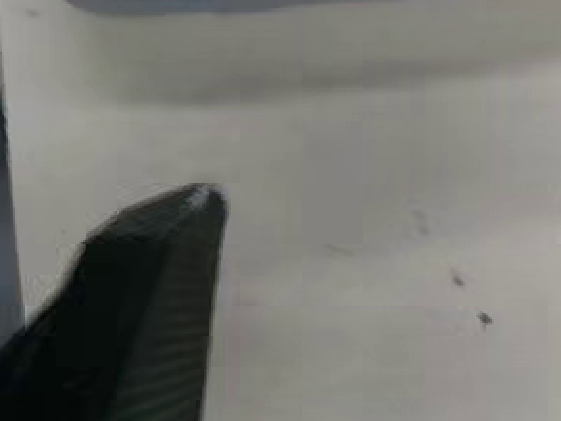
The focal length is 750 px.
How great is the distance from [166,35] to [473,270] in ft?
0.243

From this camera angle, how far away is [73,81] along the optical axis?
5.47 inches

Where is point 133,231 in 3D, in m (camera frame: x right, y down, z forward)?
(-0.016, 0.002, 0.084)

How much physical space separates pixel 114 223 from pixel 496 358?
0.302 ft

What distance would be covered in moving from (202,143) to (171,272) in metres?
0.066

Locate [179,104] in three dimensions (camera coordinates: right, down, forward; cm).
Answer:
(-1.8, -2.0, 14.0)

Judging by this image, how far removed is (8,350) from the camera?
0.070 meters

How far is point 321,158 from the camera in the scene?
14.3 cm

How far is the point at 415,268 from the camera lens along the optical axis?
148mm

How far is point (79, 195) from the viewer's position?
0.469 feet

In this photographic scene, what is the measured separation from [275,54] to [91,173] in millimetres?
40

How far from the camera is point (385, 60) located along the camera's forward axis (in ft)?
0.454

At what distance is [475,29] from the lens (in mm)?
138

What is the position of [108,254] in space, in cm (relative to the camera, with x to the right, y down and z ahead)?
(-1.7, 0.4, 7.9)

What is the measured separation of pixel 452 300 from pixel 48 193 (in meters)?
0.079

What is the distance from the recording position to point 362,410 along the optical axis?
0.150 metres

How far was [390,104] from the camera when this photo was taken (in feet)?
0.463

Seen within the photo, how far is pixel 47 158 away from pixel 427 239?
2.87 inches
